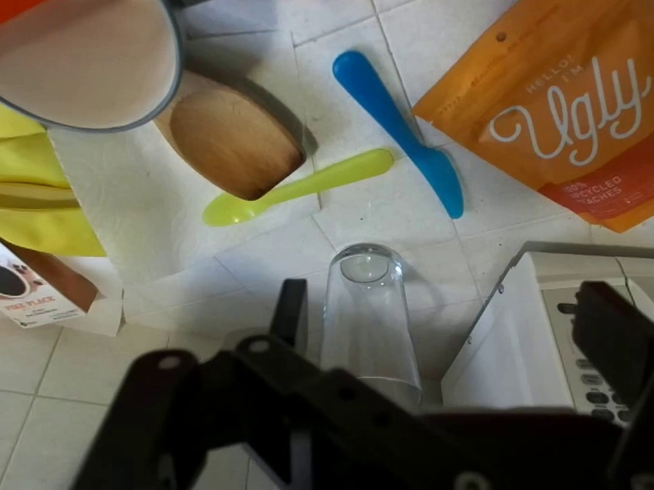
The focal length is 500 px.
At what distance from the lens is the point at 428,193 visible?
39.2cm

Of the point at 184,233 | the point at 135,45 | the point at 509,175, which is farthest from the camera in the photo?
the point at 184,233

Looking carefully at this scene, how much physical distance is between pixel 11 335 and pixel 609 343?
21.79 inches

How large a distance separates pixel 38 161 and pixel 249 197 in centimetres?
13.4

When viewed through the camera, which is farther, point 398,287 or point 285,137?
point 398,287

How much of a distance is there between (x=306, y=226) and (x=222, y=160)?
11.1 cm

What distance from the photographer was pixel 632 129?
0.297 m

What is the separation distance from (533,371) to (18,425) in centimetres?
46.0

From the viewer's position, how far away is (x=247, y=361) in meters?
0.110

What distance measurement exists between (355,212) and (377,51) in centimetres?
14.3

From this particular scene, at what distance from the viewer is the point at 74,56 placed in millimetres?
231

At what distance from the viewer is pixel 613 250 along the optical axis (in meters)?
0.440

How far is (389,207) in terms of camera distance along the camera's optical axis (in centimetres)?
40.6

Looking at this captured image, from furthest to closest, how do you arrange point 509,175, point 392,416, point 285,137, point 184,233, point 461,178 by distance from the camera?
point 184,233
point 461,178
point 509,175
point 285,137
point 392,416

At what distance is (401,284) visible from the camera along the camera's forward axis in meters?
0.434

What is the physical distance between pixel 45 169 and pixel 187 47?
0.125m

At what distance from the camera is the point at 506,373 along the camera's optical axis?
42.7 cm

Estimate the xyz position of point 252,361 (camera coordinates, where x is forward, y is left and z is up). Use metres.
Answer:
(0.110, 0.016, -0.026)

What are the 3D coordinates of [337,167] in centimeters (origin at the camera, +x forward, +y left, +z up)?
(36.9, -0.8, 5.8)

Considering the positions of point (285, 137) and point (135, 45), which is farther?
point (285, 137)

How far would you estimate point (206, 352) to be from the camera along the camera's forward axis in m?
0.582

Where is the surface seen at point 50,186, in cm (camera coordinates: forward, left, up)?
(36.6, 19.7, 4.2)

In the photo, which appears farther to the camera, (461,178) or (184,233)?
(184,233)
